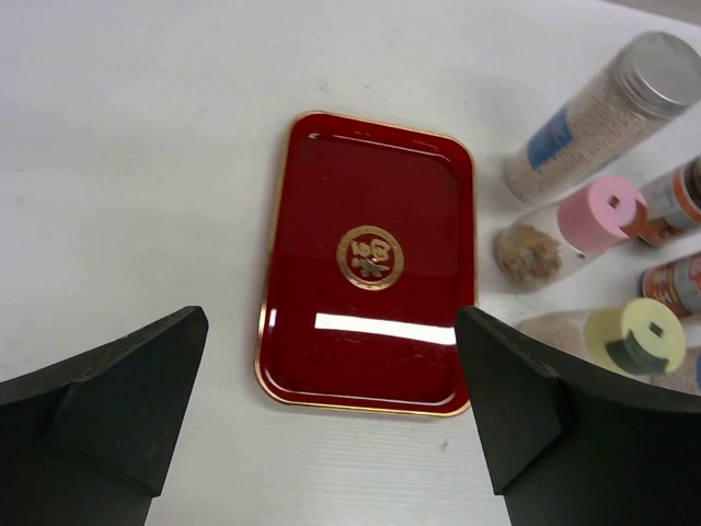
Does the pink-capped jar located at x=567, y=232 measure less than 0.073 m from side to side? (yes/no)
Yes.
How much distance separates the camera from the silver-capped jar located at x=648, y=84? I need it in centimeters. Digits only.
26.3
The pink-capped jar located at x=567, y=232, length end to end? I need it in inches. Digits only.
4.5
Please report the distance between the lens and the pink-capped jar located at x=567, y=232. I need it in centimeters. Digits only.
30.1
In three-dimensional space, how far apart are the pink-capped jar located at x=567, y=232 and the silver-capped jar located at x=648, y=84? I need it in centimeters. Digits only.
10.2
